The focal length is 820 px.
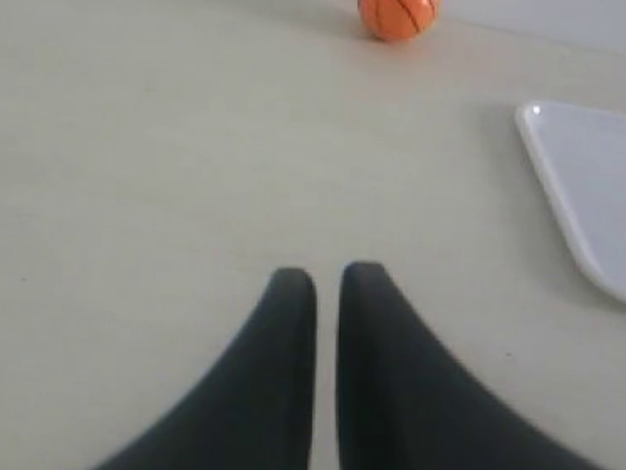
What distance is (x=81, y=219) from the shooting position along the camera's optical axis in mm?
406

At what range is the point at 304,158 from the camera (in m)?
0.484

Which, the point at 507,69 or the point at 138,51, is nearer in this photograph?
the point at 138,51

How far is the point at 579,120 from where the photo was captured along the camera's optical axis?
1.954ft

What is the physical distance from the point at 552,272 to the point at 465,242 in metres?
0.048

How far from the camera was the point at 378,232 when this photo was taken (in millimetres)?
443

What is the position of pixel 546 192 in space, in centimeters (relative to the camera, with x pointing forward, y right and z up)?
(50.6, 14.3, 2.6)

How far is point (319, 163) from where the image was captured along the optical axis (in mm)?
483

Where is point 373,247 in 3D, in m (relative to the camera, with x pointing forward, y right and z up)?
(0.432, 0.031, -0.006)

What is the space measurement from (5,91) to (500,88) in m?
0.353

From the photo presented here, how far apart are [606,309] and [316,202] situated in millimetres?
161

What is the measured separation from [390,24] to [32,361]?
39.4 cm

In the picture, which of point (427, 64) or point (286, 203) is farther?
point (427, 64)

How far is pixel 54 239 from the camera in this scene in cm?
39.3

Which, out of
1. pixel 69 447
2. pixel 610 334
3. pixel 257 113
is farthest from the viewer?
pixel 257 113

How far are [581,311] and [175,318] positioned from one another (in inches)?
8.02

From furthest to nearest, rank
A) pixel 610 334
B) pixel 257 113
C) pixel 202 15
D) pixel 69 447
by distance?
pixel 202 15 > pixel 257 113 > pixel 610 334 > pixel 69 447

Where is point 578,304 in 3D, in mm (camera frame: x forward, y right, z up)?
(429, 136, -35)

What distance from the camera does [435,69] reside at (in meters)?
0.624

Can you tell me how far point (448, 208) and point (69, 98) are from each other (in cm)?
23.1

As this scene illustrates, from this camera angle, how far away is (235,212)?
43.3 centimetres

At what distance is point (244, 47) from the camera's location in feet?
1.916

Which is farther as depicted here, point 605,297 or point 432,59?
point 432,59
